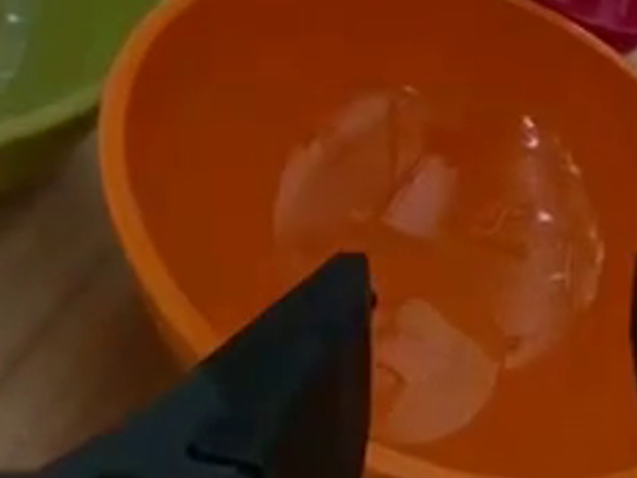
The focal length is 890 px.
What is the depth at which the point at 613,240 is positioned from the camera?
0.33 m

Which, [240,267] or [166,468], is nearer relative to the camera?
[166,468]

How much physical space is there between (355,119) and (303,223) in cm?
4.9

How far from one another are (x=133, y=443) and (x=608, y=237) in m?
0.30

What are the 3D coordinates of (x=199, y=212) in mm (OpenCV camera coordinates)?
(-40, -10, 313)

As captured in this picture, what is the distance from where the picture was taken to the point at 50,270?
33.2 cm

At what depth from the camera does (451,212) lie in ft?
1.18

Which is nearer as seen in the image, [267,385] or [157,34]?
[267,385]

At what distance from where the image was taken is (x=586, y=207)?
34.5cm

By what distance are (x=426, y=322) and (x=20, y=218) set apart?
0.15 m

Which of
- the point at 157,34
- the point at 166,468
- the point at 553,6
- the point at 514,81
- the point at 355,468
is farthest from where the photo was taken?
the point at 553,6

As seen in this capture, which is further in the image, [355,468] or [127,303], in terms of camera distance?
[127,303]

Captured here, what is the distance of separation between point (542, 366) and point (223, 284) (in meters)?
0.12

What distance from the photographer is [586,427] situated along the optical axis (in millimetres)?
284

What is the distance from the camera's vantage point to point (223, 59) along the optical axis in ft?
1.05

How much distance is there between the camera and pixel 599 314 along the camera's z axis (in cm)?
32.2

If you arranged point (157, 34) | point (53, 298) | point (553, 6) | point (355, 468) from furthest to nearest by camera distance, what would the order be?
point (553, 6), point (53, 298), point (157, 34), point (355, 468)

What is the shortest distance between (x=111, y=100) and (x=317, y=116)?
11.5cm

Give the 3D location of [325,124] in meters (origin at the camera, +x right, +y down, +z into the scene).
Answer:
(0.004, -0.046, 0.359)

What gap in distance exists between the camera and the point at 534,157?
357 mm

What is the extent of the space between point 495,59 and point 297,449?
313 millimetres

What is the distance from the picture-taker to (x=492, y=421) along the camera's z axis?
0.31 metres

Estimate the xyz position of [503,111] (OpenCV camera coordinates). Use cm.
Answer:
(7.8, -5.3, 36.3)
